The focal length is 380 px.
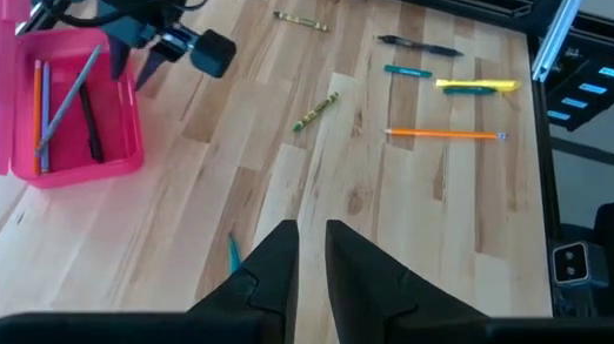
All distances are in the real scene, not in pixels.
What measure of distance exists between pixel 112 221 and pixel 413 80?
1.533 ft

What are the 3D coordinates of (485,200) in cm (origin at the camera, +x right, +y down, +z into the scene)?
(23.5, 3.7, 51.9)

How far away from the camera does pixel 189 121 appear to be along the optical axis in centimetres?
49.4

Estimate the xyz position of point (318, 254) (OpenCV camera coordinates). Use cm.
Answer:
(1.2, 9.5, 44.3)

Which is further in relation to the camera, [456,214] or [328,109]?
[328,109]

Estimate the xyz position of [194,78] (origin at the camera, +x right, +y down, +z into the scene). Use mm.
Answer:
(-159, -132, 527)

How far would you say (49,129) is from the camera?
17.34 inches

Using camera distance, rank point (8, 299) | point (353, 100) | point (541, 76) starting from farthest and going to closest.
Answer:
point (541, 76) → point (353, 100) → point (8, 299)

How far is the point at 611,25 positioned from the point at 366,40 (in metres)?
0.458

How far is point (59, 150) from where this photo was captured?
0.441 metres

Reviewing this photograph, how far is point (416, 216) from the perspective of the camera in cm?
49.0

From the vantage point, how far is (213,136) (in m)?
0.490

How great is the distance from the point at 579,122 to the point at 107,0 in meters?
0.905

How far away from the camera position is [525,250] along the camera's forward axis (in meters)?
0.494

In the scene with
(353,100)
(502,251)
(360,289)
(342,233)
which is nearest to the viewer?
(360,289)

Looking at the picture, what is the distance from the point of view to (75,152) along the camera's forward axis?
44.4 cm

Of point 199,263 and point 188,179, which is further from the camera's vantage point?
point 188,179

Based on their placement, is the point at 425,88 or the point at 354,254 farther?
the point at 425,88

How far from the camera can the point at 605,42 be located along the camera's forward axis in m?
0.687

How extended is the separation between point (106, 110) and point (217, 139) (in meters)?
0.148

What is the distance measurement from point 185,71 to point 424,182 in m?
0.363

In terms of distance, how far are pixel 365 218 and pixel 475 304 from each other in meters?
0.158

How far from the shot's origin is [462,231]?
1.610 feet
